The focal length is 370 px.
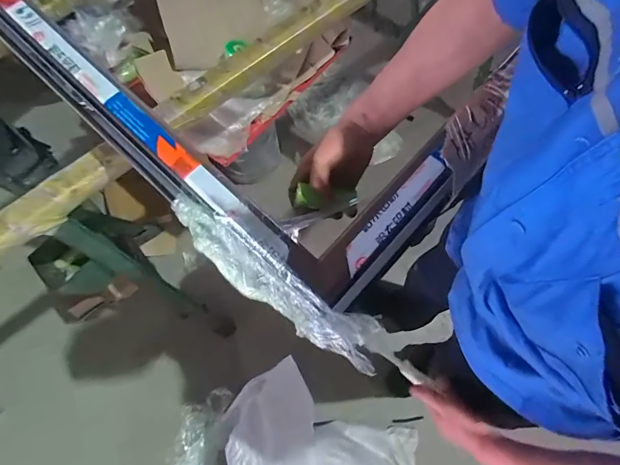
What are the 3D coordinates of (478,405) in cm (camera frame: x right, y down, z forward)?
(28.1, 28.8, 61.4)

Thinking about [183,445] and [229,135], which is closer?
[229,135]

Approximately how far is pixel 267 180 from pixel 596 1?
4.132 ft

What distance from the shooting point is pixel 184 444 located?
124.0cm

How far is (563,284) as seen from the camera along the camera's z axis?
254 mm

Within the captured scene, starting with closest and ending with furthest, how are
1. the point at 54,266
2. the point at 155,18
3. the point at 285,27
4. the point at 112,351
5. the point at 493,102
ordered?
1. the point at 493,102
2. the point at 285,27
3. the point at 54,266
4. the point at 155,18
5. the point at 112,351

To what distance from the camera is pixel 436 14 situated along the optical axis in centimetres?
42.5

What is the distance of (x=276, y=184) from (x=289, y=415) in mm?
816

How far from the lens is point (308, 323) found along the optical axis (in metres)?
0.41

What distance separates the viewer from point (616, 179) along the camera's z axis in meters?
0.20

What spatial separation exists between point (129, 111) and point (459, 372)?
673 millimetres

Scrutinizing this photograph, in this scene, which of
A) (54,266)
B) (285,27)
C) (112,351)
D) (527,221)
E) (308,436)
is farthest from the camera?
(112,351)

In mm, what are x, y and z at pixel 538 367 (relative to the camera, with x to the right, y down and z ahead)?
(229, 135, 366)

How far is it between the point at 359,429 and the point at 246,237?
3.368 feet

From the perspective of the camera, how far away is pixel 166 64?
0.84 metres

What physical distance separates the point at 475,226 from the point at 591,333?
0.466 feet

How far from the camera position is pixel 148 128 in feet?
1.47

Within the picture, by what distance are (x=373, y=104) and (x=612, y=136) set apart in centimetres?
29.4

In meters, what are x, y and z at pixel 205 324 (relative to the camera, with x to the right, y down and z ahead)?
(-0.349, 0.308, 1.256)

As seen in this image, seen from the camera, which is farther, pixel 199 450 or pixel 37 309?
pixel 37 309

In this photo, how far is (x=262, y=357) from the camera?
51.99 inches

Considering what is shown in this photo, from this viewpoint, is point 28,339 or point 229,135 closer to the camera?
point 229,135

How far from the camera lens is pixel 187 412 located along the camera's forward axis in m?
1.21
